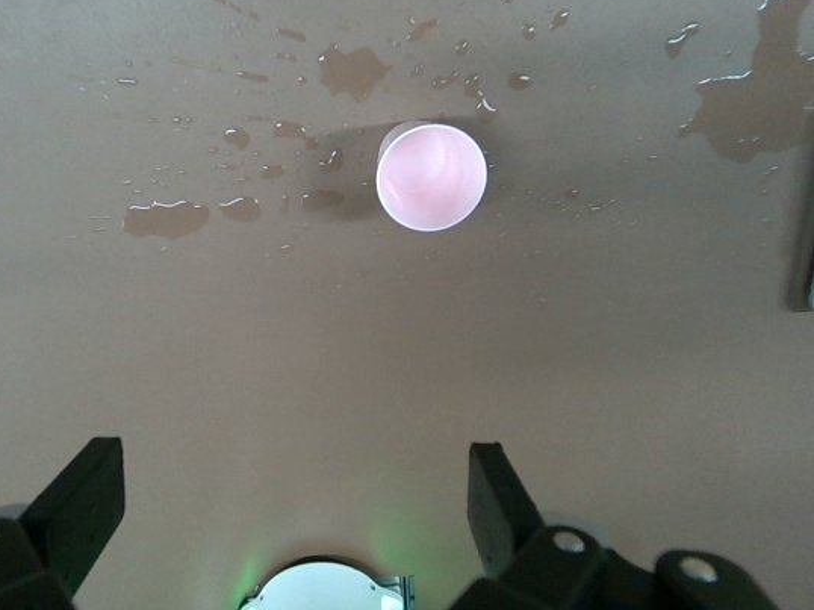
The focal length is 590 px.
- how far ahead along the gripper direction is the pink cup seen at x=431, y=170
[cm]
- 31.3 cm
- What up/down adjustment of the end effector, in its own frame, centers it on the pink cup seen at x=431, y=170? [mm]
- 101 mm up
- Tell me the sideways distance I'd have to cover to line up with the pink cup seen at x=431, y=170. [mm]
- 87 mm right
